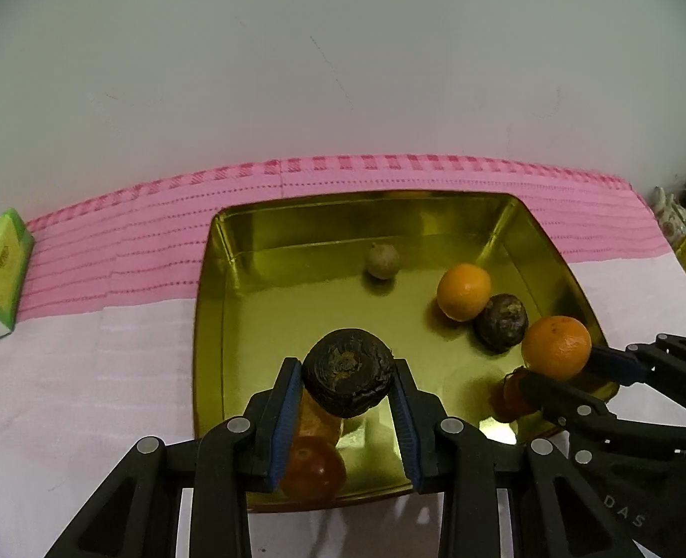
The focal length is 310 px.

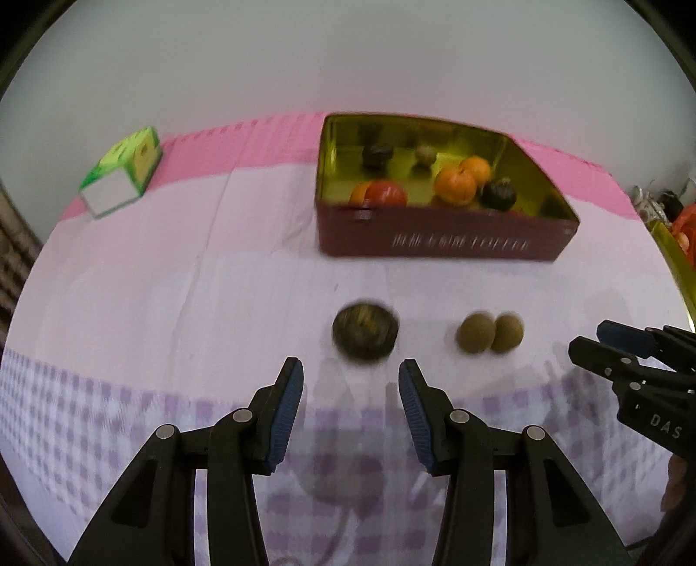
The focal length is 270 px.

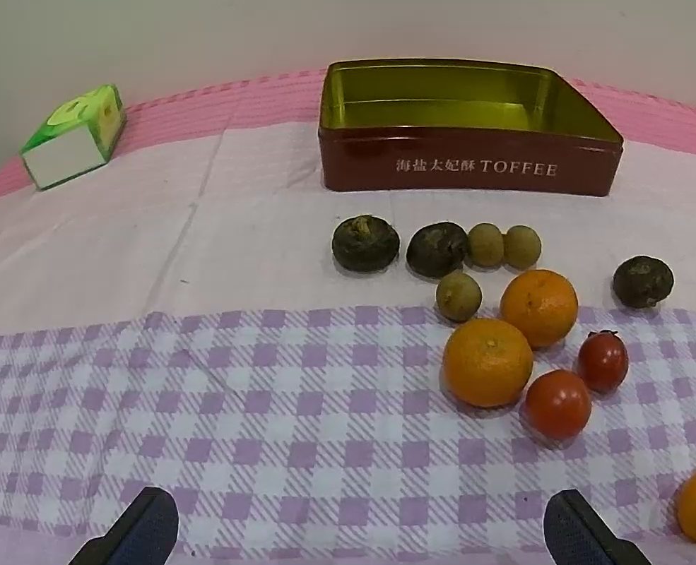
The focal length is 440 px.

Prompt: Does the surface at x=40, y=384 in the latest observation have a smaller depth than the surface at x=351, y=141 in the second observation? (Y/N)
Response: Y.

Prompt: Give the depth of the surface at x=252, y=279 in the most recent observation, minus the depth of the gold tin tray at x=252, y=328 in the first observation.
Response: 7.5 cm.

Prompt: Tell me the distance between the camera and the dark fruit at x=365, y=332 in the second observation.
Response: 14.2 cm.

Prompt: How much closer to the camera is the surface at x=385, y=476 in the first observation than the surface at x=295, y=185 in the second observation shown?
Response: 10.6 cm.

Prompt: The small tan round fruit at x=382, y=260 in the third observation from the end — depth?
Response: 20.3 cm.

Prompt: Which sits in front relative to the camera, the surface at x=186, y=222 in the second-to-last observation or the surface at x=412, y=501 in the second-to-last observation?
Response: The surface at x=412, y=501 in the second-to-last observation.

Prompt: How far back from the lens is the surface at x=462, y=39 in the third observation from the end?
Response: 21.6 cm.

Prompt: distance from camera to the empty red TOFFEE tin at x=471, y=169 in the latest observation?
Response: 30.5 cm.

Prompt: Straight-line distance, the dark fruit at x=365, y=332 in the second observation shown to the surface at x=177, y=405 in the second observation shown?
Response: 12.9 cm.

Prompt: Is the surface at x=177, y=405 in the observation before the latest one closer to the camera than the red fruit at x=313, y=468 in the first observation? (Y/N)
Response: N.

